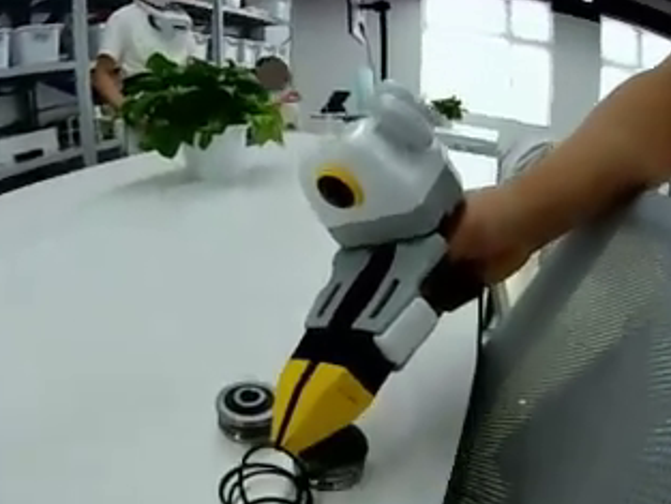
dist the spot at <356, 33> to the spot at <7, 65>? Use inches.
About 70.8 in.
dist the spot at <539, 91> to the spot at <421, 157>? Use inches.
About 213.5 in.
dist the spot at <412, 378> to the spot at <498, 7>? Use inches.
About 221.6 in.
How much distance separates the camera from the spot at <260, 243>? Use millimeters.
601 mm from the camera.
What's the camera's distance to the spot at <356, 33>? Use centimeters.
Somewhere near 206.6 cm.
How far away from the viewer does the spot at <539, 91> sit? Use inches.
Maybe 186.3 in.
